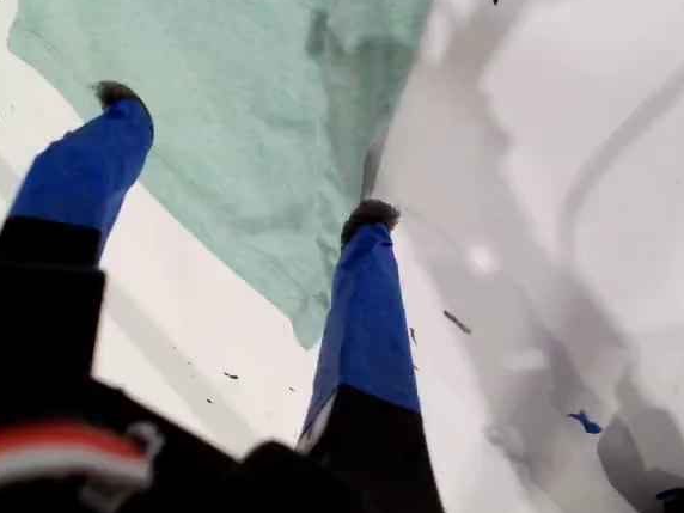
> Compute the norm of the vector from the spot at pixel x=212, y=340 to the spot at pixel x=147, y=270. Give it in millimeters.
61 mm or so.
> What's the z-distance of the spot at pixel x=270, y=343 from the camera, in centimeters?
I'd say 35.1 cm.
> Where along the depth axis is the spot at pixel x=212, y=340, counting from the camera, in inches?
The spot at pixel x=212, y=340 sits about 14.7 in away.
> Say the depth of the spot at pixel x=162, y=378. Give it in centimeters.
It's roughly 41.2 cm from the lens.
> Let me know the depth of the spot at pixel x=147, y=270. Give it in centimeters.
The spot at pixel x=147, y=270 sits about 37.8 cm away.
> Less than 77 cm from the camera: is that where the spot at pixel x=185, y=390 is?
yes
